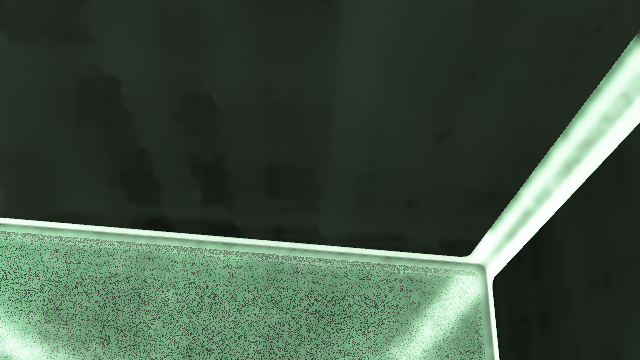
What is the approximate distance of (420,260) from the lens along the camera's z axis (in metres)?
0.282

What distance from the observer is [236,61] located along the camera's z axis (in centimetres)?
16.1

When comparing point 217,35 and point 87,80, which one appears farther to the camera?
point 87,80

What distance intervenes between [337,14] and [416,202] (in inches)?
4.22

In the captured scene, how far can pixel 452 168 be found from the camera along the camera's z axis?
8.01 inches

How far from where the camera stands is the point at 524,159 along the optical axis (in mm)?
195

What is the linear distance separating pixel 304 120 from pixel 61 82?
8.1 cm

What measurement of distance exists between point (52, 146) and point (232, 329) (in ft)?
0.383

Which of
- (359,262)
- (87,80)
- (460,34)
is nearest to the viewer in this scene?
(460,34)

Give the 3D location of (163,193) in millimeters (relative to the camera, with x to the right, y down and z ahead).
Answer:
(-69, 6, 237)

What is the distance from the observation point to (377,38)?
149 mm

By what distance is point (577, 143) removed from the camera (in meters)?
0.186

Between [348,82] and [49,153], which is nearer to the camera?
[348,82]

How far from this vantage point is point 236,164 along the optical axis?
0.212 metres

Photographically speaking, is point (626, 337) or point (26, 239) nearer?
point (626, 337)

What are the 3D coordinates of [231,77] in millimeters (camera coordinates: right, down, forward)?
(-28, -32, 168)

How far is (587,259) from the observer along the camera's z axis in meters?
0.178

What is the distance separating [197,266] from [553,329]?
168 millimetres

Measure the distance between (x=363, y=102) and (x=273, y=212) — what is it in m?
0.090

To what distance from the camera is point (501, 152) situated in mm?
192

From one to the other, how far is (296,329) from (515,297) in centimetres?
10.3

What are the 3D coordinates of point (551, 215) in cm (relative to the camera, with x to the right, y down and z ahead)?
(9.1, 1.4, 21.0)

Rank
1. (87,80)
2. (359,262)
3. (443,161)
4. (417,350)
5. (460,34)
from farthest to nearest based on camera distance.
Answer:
(359,262), (417,350), (443,161), (87,80), (460,34)
